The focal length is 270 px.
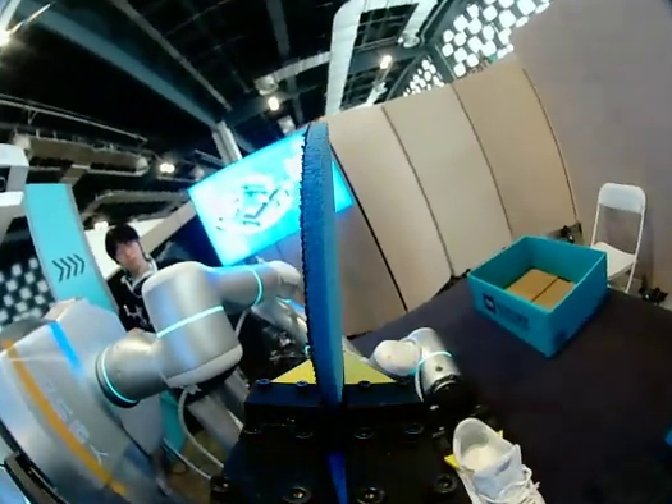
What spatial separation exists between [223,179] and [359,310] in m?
1.466

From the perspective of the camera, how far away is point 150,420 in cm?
39.2

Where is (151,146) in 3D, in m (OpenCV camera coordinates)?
(-3.745, -2.168, 4.246)

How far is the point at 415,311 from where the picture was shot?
1017 millimetres

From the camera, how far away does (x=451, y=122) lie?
7.112 ft

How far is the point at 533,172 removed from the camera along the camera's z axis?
203.9cm

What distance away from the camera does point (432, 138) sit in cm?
218.9

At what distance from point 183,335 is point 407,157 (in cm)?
226.8

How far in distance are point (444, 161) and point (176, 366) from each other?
2.485m

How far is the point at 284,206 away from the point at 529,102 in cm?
245.2

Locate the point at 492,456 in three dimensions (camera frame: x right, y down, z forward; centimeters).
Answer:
(25.1, 32.5, 28.3)

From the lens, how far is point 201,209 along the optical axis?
1.734 meters

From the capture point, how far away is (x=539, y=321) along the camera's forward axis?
0.473 metres

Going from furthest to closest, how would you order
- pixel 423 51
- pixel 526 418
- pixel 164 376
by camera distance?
pixel 423 51, pixel 526 418, pixel 164 376

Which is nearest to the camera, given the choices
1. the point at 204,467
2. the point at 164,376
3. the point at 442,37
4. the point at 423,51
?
the point at 164,376

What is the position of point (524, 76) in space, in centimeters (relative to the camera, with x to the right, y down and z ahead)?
(179.8, -169.1, 168.5)

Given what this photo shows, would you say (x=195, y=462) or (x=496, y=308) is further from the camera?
(x=195, y=462)

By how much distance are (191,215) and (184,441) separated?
216.4 cm

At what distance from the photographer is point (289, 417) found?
0.242ft

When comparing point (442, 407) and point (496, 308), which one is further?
point (496, 308)

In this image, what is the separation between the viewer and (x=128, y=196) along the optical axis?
4552 mm

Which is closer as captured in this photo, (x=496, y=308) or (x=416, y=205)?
(x=496, y=308)

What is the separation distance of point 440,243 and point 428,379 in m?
2.039
